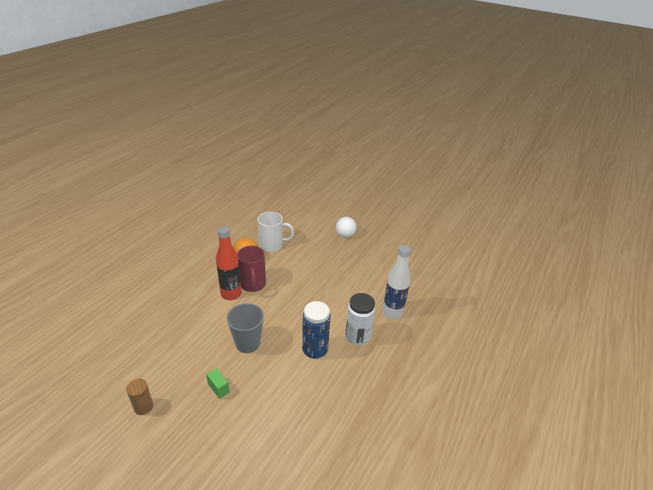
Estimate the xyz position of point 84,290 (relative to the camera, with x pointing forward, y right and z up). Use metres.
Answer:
(1.349, -0.697, -0.130)

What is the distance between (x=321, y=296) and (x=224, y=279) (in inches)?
11.09

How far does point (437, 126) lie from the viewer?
2321 mm

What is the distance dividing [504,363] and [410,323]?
259mm

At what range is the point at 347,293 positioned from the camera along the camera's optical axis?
138.5 cm

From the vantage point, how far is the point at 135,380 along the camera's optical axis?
1035mm

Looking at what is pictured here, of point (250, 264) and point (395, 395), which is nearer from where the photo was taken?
point (395, 395)

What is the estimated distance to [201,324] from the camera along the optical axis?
4.161ft

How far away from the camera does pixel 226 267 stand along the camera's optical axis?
126.4 centimetres

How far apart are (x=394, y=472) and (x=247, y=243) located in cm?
76.0

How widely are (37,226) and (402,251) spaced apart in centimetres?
122.1

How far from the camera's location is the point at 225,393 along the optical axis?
43.25 inches

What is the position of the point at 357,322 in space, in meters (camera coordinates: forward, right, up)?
(1.176, 0.077, -0.194)

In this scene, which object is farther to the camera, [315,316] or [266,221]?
[266,221]

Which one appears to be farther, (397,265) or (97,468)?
(397,265)

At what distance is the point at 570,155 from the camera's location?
214.2 cm

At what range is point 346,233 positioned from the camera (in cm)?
155.5
